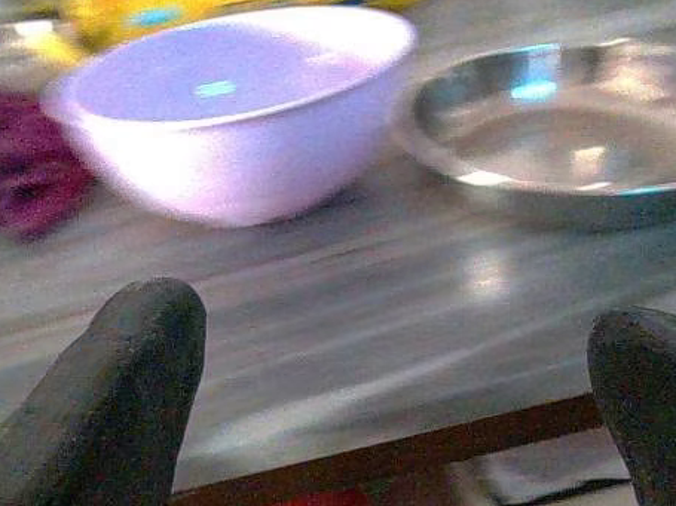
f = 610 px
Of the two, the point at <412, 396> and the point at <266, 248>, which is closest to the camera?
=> the point at <412, 396>
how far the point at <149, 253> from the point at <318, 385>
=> ~4 inches
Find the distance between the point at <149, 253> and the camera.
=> ~9 inches
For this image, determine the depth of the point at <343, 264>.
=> ~8 inches
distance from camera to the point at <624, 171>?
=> ~9 inches
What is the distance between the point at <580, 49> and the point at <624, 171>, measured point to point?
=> ~3 inches
